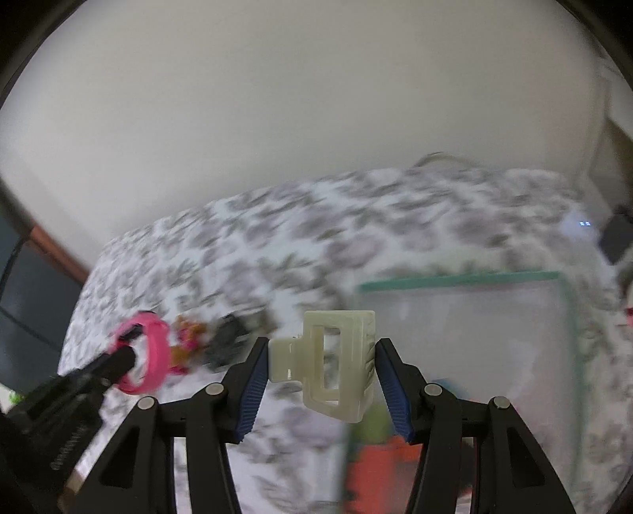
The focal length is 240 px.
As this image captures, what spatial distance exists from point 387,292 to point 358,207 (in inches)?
5.54

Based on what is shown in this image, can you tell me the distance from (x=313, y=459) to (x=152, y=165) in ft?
2.00

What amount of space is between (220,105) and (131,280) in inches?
15.73

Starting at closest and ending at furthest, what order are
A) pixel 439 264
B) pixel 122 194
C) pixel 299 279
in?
pixel 439 264, pixel 299 279, pixel 122 194

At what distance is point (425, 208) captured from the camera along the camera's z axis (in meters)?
0.29

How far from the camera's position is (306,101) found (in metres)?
0.30

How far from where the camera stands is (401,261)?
0.852 feet

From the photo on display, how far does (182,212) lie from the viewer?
481 millimetres

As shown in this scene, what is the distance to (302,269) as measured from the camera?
0.959 ft

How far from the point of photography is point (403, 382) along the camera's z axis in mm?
79

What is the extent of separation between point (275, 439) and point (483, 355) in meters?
0.21

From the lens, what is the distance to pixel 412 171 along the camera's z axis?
1.095 ft

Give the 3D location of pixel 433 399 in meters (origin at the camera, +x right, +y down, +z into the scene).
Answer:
(0.037, 0.040, 0.068)

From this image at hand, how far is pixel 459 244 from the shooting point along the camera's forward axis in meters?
0.25

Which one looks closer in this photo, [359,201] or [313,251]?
[313,251]

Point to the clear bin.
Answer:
(570,316)

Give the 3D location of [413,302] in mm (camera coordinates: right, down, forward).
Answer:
(91, 23, 229)
